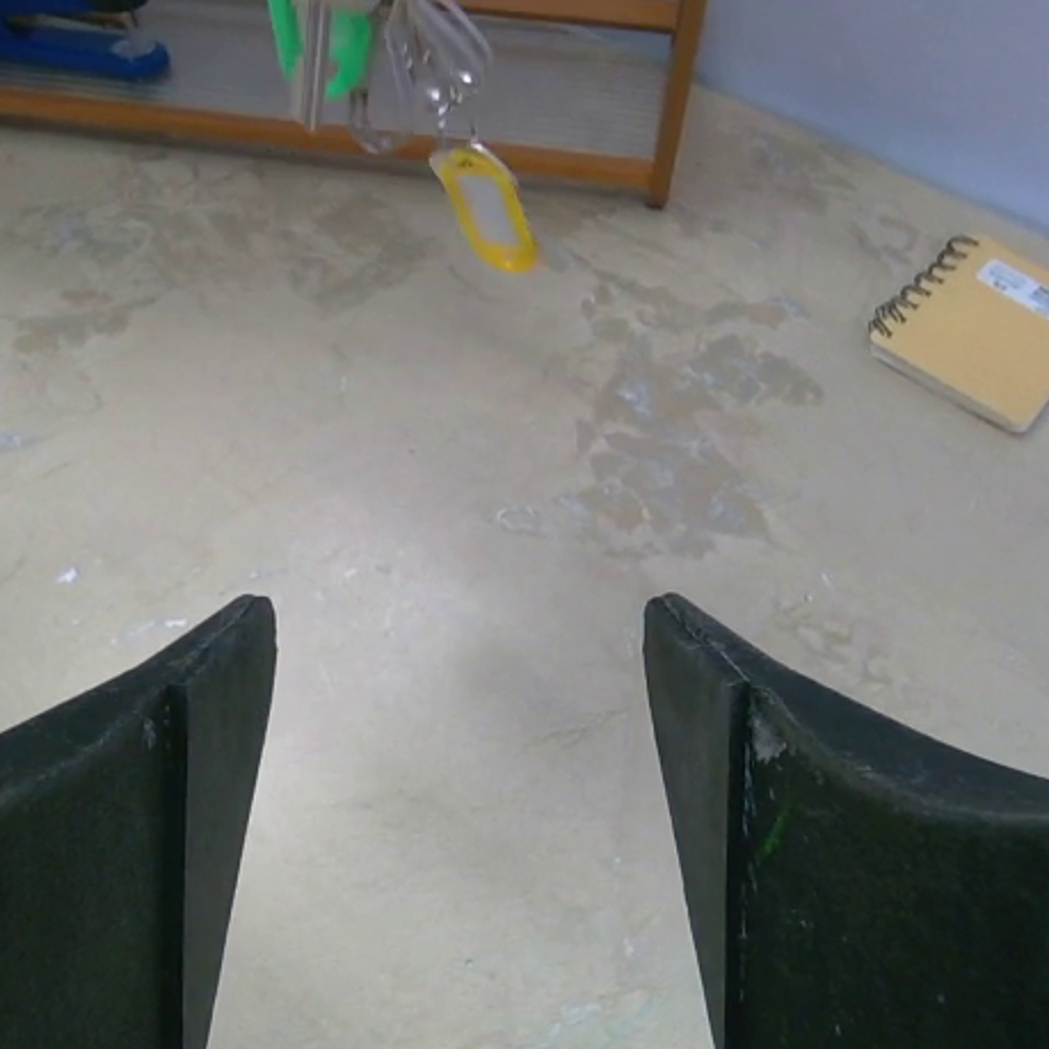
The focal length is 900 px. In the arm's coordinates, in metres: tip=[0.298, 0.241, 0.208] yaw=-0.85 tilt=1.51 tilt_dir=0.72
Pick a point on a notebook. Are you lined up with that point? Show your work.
Notebook: at (986, 327)
Going straight down, the gripper lands at: (475, 891)
Gap right in the picture ≈ 0.251 m
Gap up in the picture ≈ 0.252 m
Picture right, in the arm's axes = (cos(yaw), sin(yaw)) = (cos(-0.85), sin(-0.85)) = (0.660, -0.751)
Picture up, in the arm's axes = (-sin(yaw), cos(yaw)) = (0.751, 0.660)
Move = gap right × picture right + gap up × picture up = 0.251 × (0.660, -0.751) + 0.252 × (0.751, 0.660) = (0.355, -0.022) m
Goal = tip + move = (0.298, 0.241) + (0.355, -0.022) = (0.653, 0.219) m
Distance to move = √(0.355² + (-0.022)²) = 0.356 m
Lined up (within 0.02 m)? 0.356 ≥ 0.02, so no
